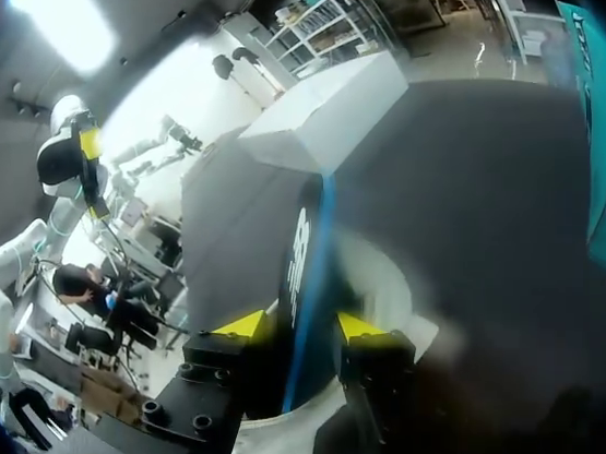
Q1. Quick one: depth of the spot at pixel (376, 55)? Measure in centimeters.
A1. The spot at pixel (376, 55) is at a depth of 35.0 cm.

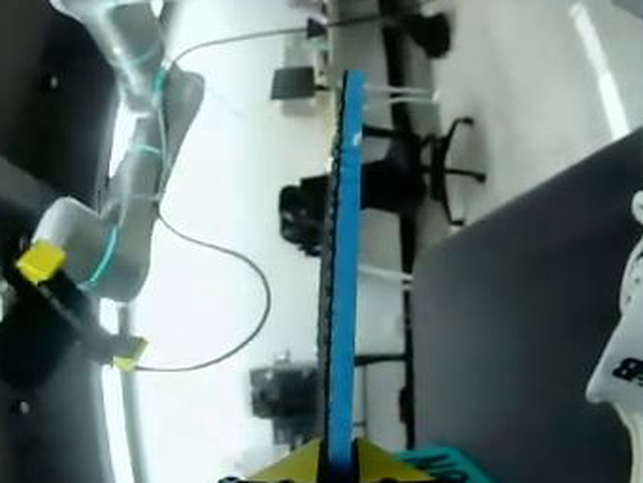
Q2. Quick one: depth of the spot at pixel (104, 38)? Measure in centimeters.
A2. The spot at pixel (104, 38) is at a depth of 40.2 cm.

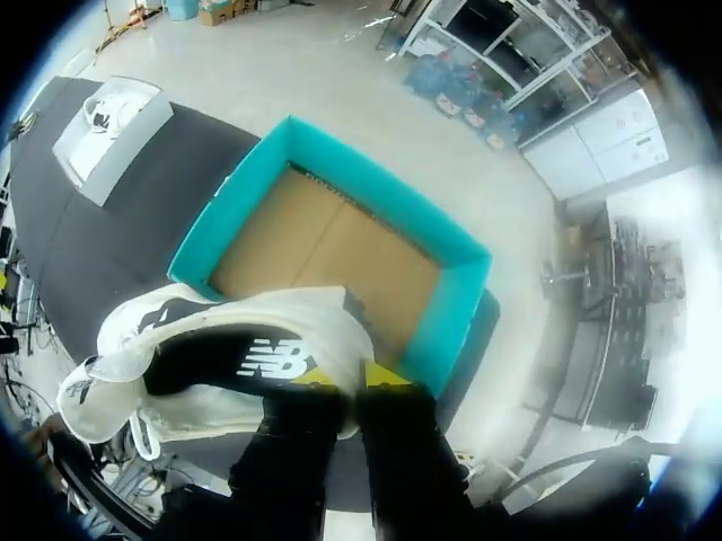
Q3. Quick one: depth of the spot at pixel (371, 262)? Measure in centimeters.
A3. The spot at pixel (371, 262) is at a depth of 45.7 cm.

